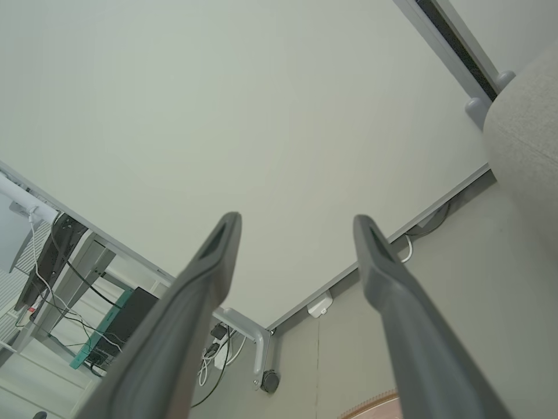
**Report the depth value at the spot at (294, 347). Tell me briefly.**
96.6 centimeters or so.

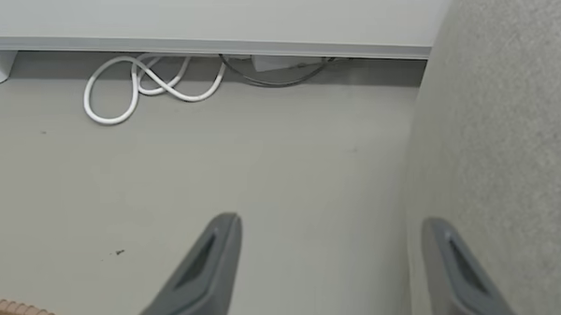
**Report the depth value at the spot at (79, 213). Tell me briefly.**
54.7 centimeters or so.

